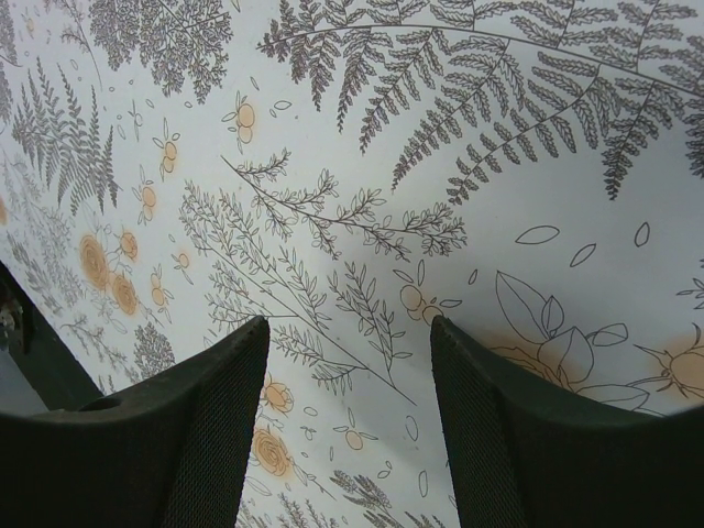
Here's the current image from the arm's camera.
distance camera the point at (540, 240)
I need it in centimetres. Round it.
13 centimetres from the camera.
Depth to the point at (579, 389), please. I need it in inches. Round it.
Around 5 inches.
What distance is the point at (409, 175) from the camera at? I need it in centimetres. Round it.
Roughly 15 centimetres.
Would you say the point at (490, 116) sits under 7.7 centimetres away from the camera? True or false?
False.
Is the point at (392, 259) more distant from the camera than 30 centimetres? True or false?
False.
